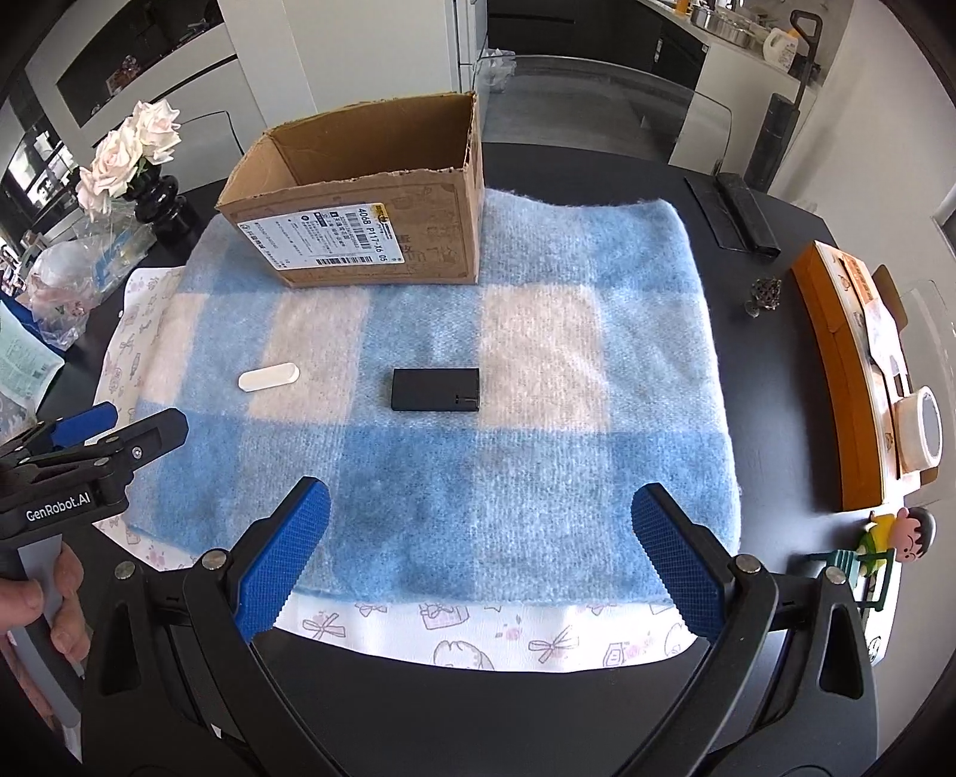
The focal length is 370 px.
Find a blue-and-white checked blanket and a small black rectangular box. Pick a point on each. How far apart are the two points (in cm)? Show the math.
Blue-and-white checked blanket: at (454, 478), depth ≈ 25.7 cm
Small black rectangular box: at (436, 388), depth ≈ 27.5 cm
Gap across the image ≈ 6.6 cm
Depth gap = 27.5 − 25.7 = 1.8 cm
Total distance = √(gap across the image² + depth gap²) = √(6.6² + 1.8²) = 6.8 cm
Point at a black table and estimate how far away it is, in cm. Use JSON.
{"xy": [765, 382], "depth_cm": 28.9}
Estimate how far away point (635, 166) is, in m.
0.378
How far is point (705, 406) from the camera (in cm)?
26.3
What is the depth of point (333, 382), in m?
0.283
